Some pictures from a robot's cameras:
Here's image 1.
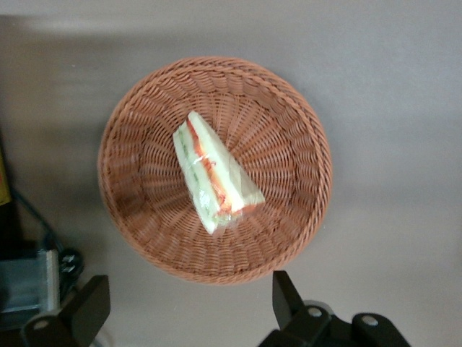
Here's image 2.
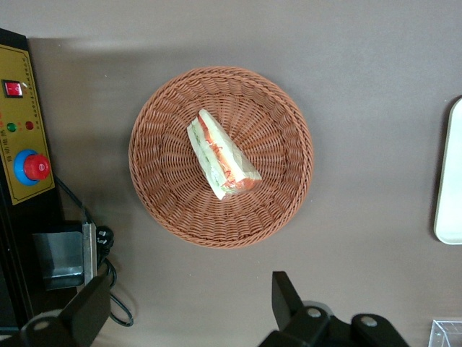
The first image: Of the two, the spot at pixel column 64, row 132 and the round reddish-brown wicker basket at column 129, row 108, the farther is the spot at pixel column 64, row 132.
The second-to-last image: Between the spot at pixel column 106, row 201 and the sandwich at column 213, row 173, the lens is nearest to the sandwich at column 213, row 173.
